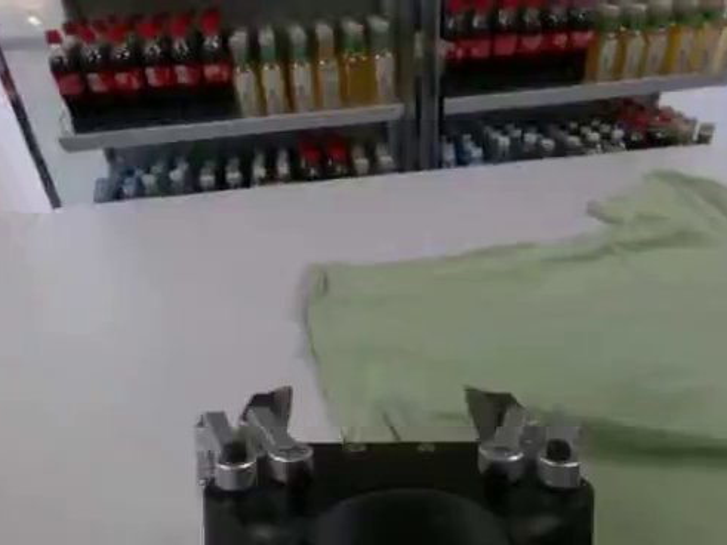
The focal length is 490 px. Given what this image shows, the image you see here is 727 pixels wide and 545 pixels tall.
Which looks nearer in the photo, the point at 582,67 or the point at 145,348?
the point at 145,348

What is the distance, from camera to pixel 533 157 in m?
1.478

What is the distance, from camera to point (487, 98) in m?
1.329

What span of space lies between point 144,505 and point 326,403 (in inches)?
4.84

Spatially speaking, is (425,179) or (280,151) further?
(280,151)

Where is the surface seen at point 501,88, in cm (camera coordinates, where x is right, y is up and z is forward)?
(37.8, 50.7, 135.7)

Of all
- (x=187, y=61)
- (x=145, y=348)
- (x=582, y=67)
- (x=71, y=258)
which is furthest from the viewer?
(x=582, y=67)

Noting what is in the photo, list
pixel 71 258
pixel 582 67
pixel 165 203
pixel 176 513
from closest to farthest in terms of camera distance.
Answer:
1. pixel 176 513
2. pixel 71 258
3. pixel 165 203
4. pixel 582 67

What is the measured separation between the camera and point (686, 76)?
1.419 metres

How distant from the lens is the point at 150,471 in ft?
0.956

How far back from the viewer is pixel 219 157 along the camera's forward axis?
4.924ft

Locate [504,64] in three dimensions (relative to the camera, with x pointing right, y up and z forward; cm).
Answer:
(38.4, 56.9, 134.9)

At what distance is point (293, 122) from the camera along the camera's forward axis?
1284mm

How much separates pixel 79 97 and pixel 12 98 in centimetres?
15.0

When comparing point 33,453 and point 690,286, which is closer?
point 33,453

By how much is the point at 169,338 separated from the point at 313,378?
13.4cm

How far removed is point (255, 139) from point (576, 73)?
96.7 cm

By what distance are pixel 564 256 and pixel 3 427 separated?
0.469 metres

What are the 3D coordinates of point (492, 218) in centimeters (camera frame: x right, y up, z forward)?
(14.3, 6.0, 54.8)

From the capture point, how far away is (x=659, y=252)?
46.7 cm

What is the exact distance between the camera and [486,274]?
44.3cm

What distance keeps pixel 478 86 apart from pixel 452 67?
0.095 metres

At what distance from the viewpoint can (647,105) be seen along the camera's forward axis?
1.690 metres
